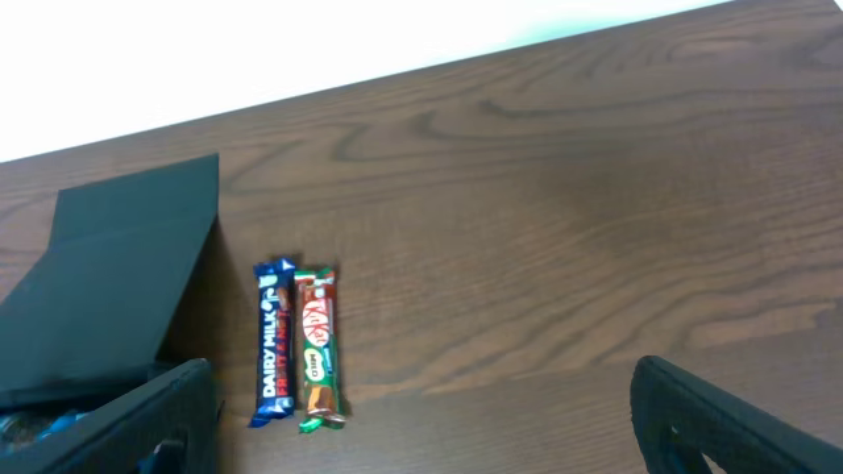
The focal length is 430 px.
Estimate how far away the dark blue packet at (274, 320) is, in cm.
38.1
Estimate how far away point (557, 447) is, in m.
0.335
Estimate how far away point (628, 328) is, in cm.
35.9
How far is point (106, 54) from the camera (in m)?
0.445
